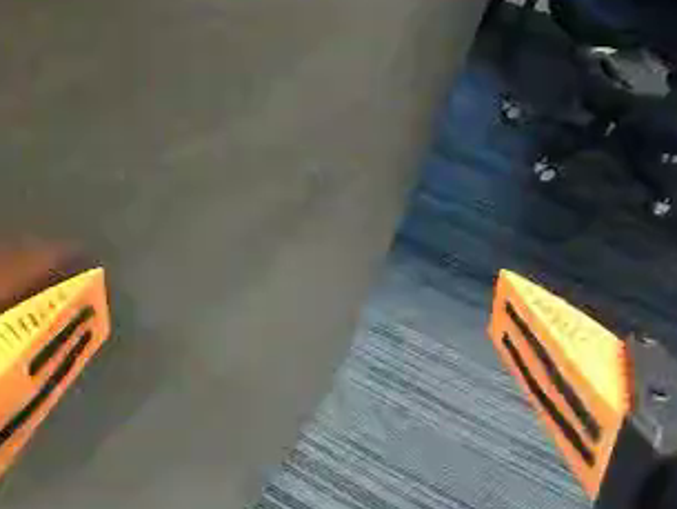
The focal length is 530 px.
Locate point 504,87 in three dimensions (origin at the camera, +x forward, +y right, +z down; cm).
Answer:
(218.0, 67.9, -69.0)

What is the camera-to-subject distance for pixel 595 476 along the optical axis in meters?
0.14

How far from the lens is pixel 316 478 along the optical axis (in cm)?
101.2

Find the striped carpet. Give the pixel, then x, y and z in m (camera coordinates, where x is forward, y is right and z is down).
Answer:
(407, 501), at (1.029, 0.113, 0.422)

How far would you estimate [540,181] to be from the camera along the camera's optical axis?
1.77 m

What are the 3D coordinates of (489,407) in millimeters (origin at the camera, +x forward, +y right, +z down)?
(1189, 300, 302)

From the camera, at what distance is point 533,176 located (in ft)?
5.83

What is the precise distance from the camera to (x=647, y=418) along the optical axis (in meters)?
0.13

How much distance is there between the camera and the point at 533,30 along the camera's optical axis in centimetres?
264.6

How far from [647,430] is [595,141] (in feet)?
6.39

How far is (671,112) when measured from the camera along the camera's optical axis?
2.33m

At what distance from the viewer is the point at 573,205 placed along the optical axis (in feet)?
5.62
